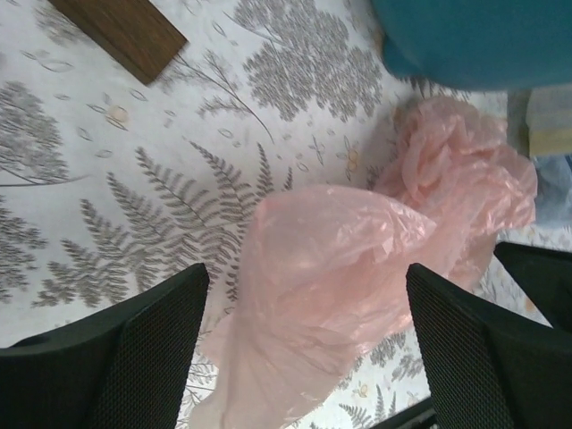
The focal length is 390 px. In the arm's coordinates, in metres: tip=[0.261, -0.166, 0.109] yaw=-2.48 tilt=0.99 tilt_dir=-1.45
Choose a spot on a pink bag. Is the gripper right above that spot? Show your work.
Pink bag: at (336, 239)
Where the gripper would land: (255, 252)
Error right in the image ≈ 0.033 m
Error up in the image ≈ 0.006 m
Image right, in the arm's axes = (cos(yaw), sin(yaw)) = (cos(-2.48), sin(-2.48)) = (-0.789, -0.614)
Image up, in the arm's axes = (-sin(yaw), cos(yaw)) = (0.614, -0.789)
Move = error right × image right + error up × image up = 0.033 × (-0.789, -0.614) + 0.006 × (0.614, -0.789) = (-0.022, -0.025) m
Goal = tip + move = (0.261, -0.166) + (-0.022, -0.025) = (0.239, -0.191) m
Length of the move = √((-0.022)² + (-0.025)²) = 0.033 m
Lined up (within 0.02 m)? 0.033 ≥ 0.02, so no
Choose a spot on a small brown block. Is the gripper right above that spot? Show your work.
Small brown block: at (126, 26)
Where the gripper would land: (255, 252)
Error right in the image ≈ -0.044 m
Error up in the image ≈ 0.106 m
Image right, in the arm's axes = (cos(yaw), sin(yaw)) = (cos(-2.48), sin(-2.48)) = (-0.789, -0.614)
Image up, in the arm's axes = (-sin(yaw), cos(yaw)) = (0.614, -0.789)
Move = error right × image right + error up × image up = -0.044 × (-0.789, -0.614) + 0.106 × (0.614, -0.789) = (0.100, -0.057) m
Goal = tip + move = (0.261, -0.166) + (0.100, -0.057) = (0.361, -0.223) m
Length of the move = √(0.100² + (-0.057)²) = 0.115 m
Lined up (within 0.02 m)? 0.115 ≥ 0.02, so no
